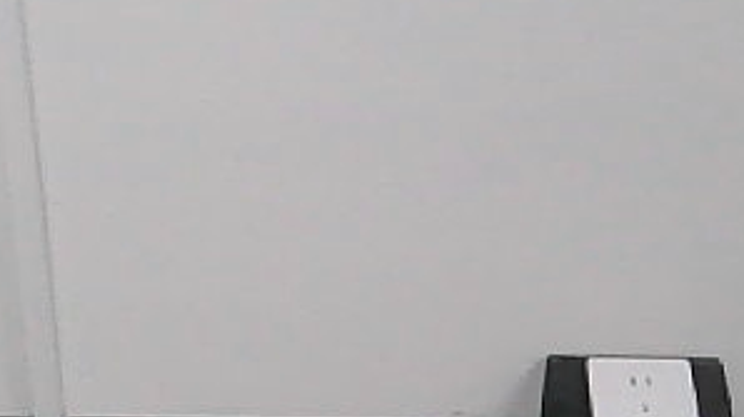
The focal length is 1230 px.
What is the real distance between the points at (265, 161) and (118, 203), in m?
0.13
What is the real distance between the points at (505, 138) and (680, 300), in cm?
20.7
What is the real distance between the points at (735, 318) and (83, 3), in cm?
59.1
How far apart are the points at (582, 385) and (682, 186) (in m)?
0.18
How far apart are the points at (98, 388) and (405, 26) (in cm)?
40.7
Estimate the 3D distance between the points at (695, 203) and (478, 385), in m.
0.23
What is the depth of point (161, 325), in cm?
105.7
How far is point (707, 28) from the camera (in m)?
0.94
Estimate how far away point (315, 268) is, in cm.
103.1
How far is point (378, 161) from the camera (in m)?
0.99
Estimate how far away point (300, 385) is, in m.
1.08
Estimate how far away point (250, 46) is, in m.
0.95
